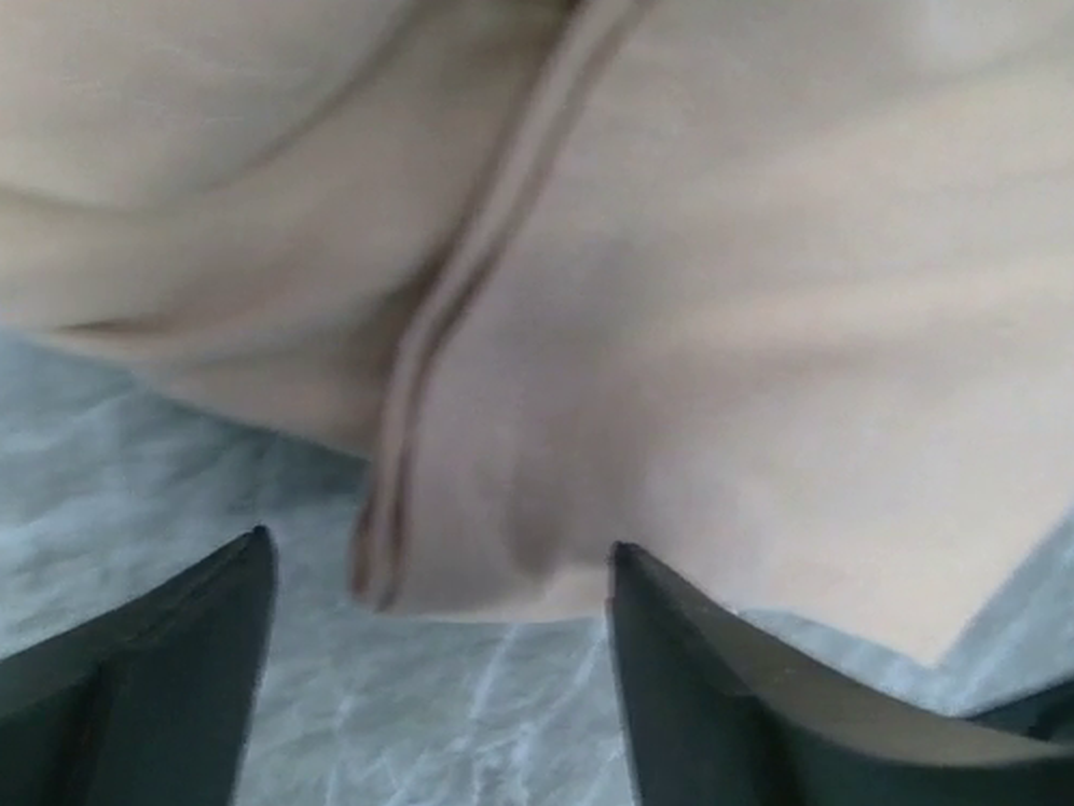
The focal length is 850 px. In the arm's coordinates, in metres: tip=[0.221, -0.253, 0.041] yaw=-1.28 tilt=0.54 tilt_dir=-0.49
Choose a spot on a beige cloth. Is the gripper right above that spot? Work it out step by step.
Beige cloth: pixel (742, 257)
Spot straight below the gripper: (428, 537)
Offset right in the image ≈ 0.076 m
Offset up in the image ≈ 0.039 m
Image right, in the arm's axes = (cos(yaw), sin(yaw)) = (cos(-1.28), sin(-1.28)) = (0.287, -0.958)
Image up, in the arm's axes = (-sin(yaw), cos(yaw)) = (0.958, 0.287)
Move = offset right · image right + offset up · image up = 0.076 · (0.287, -0.958) + 0.039 · (0.958, 0.287) = (0.059, -0.062) m
Target = tip + move = (0.221, -0.253) + (0.059, -0.062) = (0.280, -0.315) m
Distance to move = √(0.059² + (-0.062)²) = 0.086 m
Lined up (within 0.02 m)? 0.086 ≥ 0.02, so no
